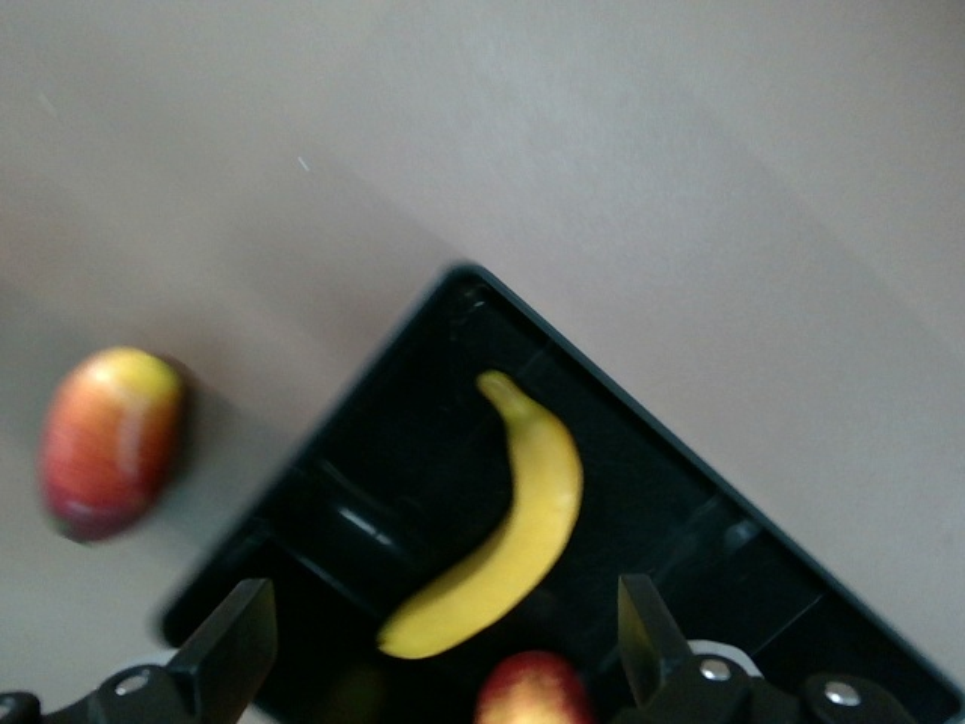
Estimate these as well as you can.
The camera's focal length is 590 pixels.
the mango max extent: 113 mm
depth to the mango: 319 mm
